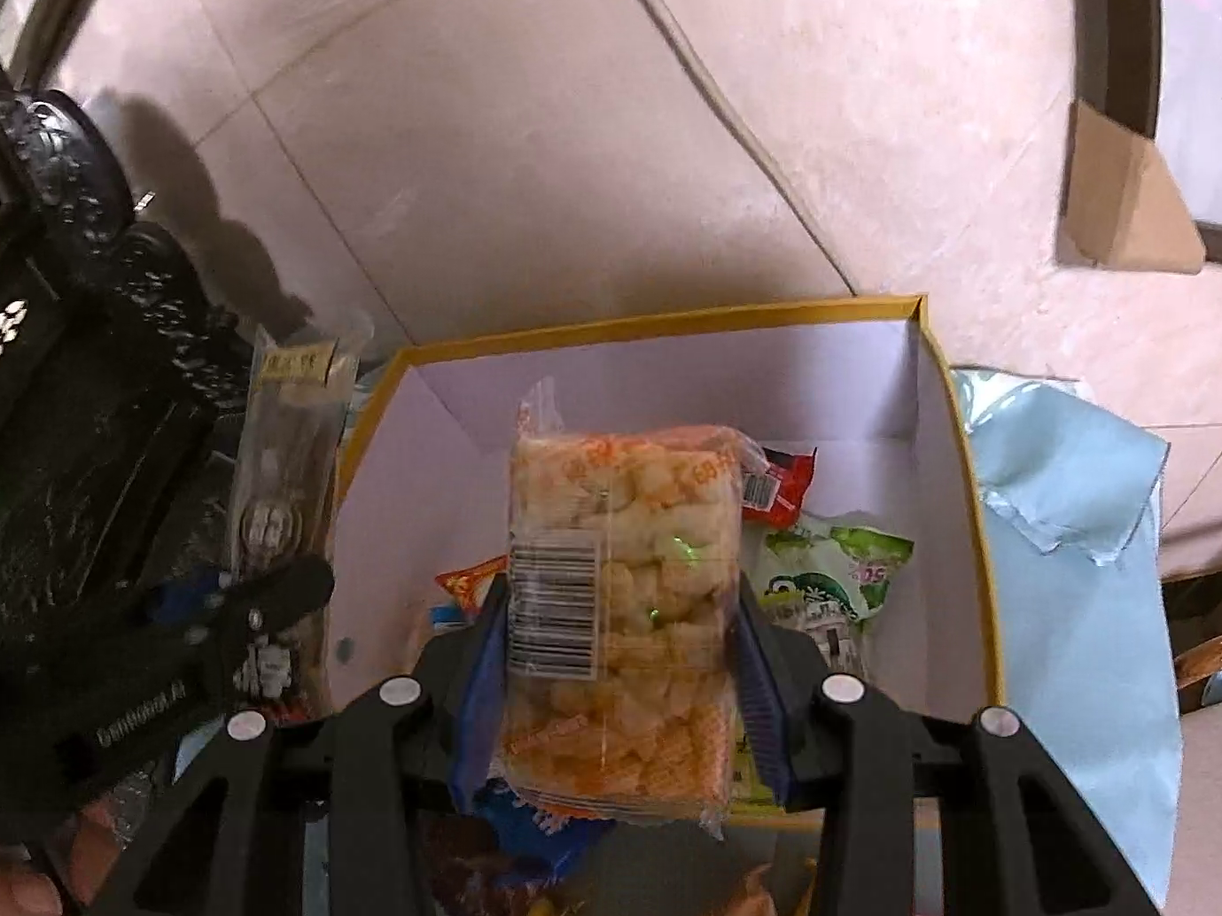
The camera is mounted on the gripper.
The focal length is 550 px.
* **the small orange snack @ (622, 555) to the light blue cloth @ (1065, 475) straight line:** 11.9 in
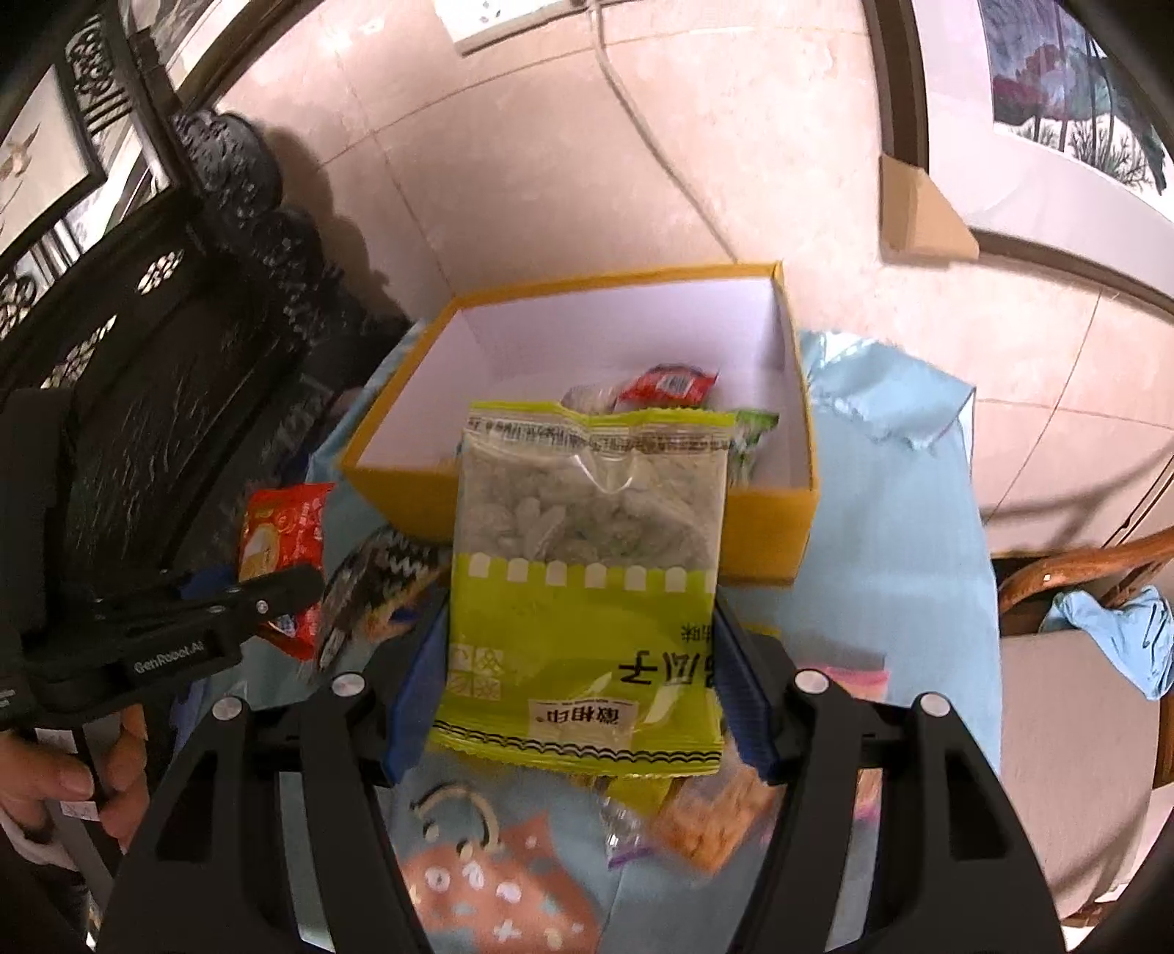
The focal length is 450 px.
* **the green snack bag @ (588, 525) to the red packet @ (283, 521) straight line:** 5.9 in
